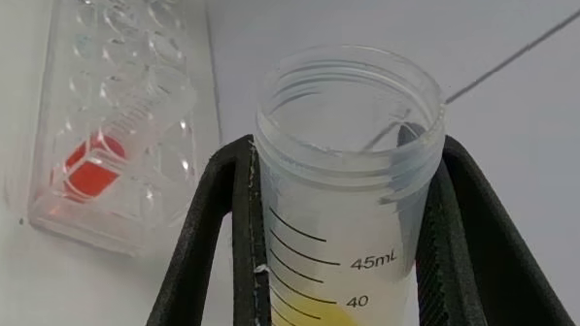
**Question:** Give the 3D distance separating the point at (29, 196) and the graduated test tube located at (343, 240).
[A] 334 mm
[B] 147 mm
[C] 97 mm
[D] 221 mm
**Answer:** A

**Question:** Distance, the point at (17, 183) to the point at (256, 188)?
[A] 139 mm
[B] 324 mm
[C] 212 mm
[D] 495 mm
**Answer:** B

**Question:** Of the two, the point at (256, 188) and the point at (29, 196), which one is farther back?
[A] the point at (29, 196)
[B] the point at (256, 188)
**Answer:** A

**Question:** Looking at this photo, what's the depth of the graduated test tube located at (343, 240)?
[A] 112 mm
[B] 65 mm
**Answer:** A

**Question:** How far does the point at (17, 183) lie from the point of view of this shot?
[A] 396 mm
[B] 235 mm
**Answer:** A

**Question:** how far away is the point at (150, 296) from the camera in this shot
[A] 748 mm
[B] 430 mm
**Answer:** B

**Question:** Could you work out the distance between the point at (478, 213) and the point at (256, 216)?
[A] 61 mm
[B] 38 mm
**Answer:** B

